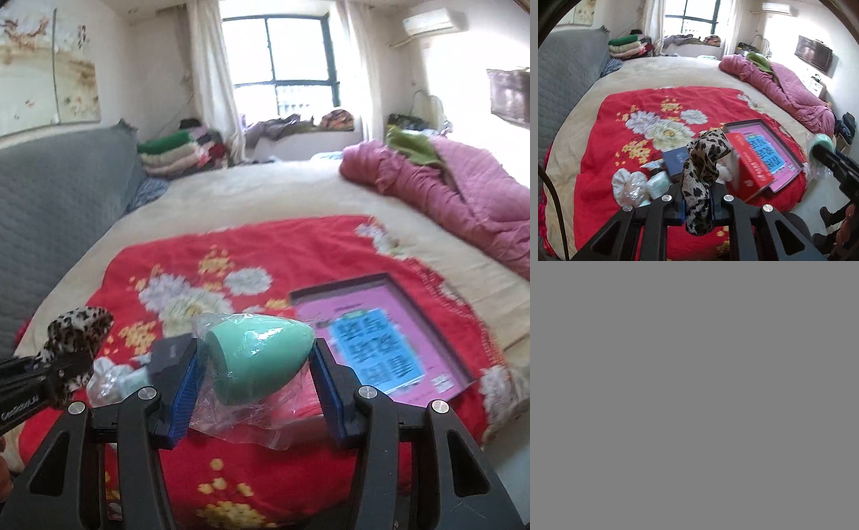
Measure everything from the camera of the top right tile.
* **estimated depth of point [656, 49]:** 2.08 metres
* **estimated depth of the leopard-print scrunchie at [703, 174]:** 0.09 metres
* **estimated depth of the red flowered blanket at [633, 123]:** 0.47 metres
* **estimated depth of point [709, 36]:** 2.48 metres
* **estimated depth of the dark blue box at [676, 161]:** 0.30 metres
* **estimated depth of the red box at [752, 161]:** 0.29 metres
